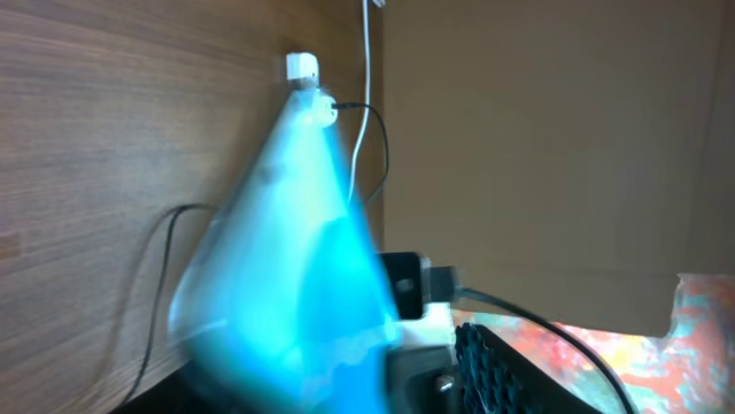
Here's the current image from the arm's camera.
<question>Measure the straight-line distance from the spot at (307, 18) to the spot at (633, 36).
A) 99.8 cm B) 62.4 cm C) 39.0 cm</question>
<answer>B) 62.4 cm</answer>
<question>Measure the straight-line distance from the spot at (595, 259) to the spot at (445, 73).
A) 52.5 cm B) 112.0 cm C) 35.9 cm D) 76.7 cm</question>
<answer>A) 52.5 cm</answer>
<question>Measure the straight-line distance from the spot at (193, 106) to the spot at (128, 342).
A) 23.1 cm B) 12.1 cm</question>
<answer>A) 23.1 cm</answer>
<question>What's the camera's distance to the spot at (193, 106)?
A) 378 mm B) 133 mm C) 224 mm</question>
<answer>A) 378 mm</answer>
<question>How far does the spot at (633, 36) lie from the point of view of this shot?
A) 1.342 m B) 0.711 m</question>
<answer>B) 0.711 m</answer>
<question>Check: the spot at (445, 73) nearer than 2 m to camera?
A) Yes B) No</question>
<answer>A) Yes</answer>
